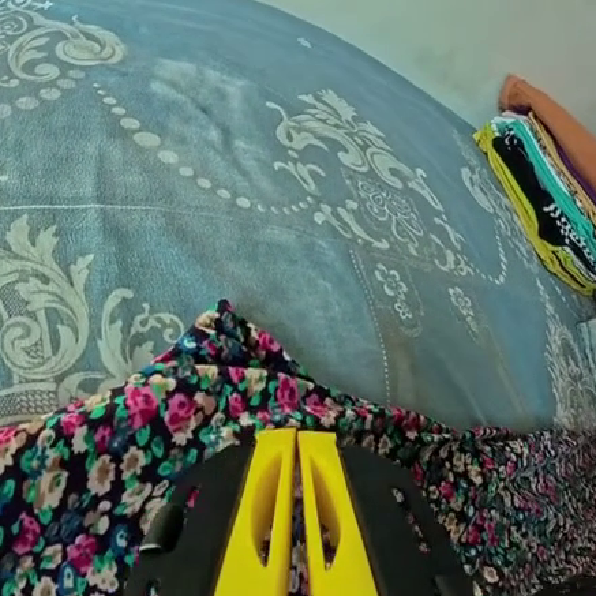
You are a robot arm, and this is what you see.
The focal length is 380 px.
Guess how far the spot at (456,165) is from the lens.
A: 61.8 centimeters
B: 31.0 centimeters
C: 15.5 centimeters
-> A
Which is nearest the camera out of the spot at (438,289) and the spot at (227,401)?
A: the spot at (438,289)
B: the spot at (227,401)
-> B
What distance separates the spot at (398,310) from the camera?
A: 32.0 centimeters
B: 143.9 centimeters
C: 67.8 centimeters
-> A
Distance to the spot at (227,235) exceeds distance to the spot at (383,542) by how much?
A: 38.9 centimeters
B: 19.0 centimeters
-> B
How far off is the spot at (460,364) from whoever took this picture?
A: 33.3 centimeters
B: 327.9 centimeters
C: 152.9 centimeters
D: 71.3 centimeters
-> A
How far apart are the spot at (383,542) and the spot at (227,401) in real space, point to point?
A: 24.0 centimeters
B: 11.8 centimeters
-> B
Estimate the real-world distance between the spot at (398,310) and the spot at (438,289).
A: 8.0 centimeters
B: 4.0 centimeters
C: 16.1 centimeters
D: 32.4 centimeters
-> A
